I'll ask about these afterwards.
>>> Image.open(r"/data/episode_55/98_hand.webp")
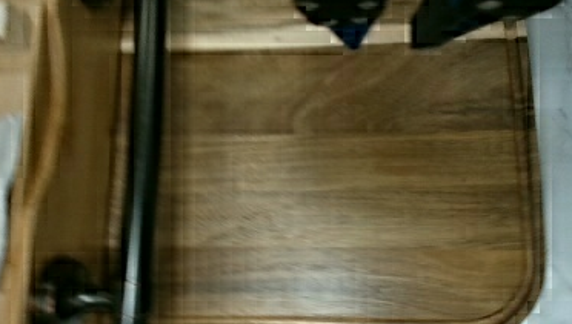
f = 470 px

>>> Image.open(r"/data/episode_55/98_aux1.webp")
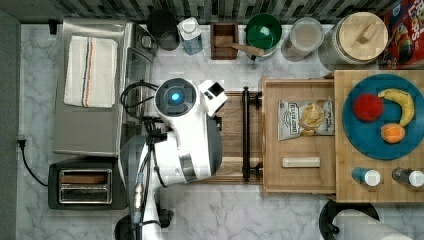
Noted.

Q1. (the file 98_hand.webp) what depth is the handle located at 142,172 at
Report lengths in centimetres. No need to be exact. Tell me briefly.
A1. Close to 29 centimeters.

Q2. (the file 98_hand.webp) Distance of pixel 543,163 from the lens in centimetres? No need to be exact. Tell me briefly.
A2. 34 centimeters.

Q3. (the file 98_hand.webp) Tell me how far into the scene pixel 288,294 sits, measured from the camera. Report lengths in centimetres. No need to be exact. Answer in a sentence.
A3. I'd say 34 centimeters.

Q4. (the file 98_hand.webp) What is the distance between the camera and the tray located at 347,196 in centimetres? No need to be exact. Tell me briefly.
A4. About 35 centimeters.

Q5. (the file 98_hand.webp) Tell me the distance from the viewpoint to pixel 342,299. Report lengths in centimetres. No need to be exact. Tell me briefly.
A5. 34 centimeters from the camera.

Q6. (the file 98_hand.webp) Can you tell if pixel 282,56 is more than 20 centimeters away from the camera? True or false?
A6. True.

